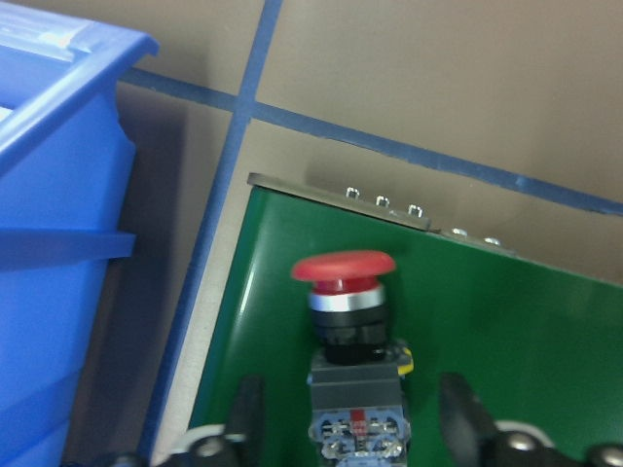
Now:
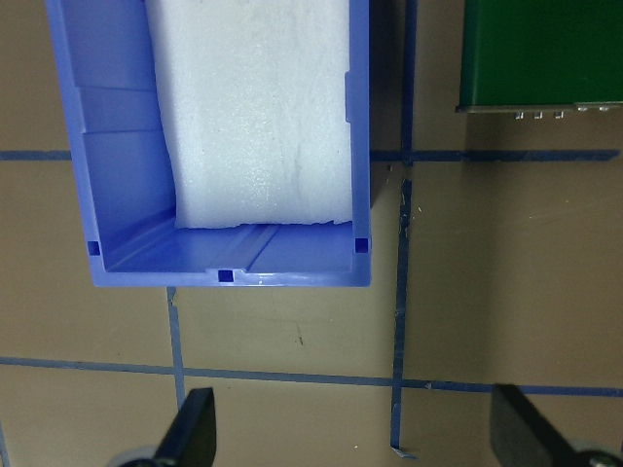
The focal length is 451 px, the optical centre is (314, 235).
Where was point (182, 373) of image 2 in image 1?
out of view
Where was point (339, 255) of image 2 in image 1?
out of view
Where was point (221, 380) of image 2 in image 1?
out of view
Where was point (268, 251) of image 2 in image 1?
out of view
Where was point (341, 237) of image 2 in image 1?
out of view
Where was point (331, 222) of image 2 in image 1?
out of view
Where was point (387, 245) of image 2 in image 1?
out of view
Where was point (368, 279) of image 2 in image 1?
out of view
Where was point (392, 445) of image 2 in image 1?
out of view
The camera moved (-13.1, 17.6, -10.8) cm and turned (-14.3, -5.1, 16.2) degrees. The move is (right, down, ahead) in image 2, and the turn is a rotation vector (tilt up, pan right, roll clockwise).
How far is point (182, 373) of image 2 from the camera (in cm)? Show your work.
Same point in image 1: out of view, so can't triangulate
Depth: about 50.1 cm
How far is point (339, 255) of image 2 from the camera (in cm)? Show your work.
Same point in image 1: out of view, so can't triangulate
Depth: about 33.8 cm
